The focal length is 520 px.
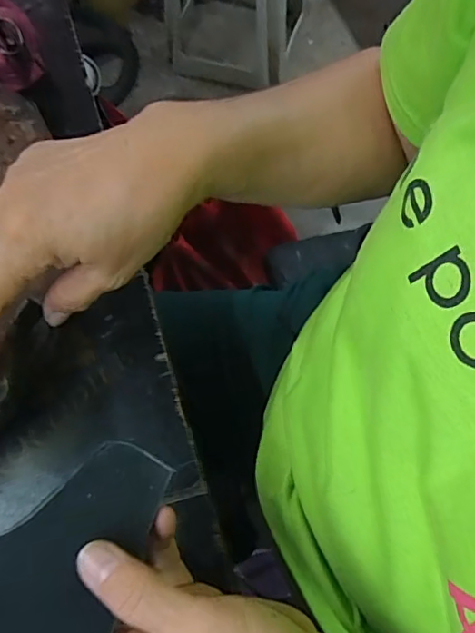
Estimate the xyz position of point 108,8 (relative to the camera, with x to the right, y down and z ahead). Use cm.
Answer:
(-38.9, -94.5, 169.8)

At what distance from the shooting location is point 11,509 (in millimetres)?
307

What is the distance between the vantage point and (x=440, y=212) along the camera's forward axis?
0.655ft

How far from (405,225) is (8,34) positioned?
0.362m

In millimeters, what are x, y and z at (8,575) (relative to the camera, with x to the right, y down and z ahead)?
(-90, 104, 208)

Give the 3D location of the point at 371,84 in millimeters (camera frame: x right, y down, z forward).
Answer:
(83, -140, 323)

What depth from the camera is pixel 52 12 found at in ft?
1.678

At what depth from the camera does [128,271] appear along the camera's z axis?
273 mm

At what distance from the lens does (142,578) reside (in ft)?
0.683

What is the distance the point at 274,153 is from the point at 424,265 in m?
0.126

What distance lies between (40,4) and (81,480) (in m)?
0.477

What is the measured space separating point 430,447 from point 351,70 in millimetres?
243

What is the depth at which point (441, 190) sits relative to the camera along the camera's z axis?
7.84 inches

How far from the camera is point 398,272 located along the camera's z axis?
0.697 ft

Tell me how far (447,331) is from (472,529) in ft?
0.243

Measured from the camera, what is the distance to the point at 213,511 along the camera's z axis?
308mm

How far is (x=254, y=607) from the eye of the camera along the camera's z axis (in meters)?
0.210

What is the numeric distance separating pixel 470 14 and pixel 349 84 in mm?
118
